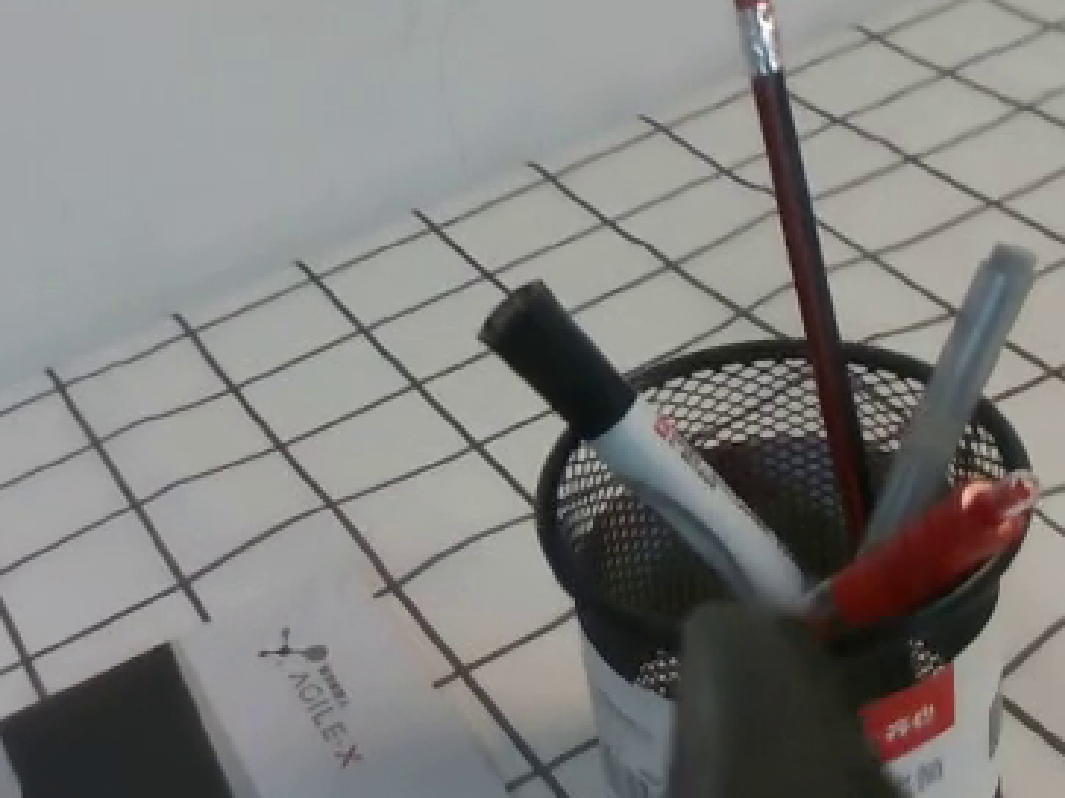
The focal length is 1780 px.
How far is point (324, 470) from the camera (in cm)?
56.7
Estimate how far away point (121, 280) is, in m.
0.652
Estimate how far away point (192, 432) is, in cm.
60.1
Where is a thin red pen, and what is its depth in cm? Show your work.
Location: (981, 517)
Edges: (833, 620), (1033, 482)
Span in pixels = sqrt((1033 - 833)**2 + (620 - 482)**2) = 243 px
Actual span ~ 4.5 cm
Distance from the camera = focal length * actual span / span in pixels = 1780 * 4.5 / 243 = 33.0 cm
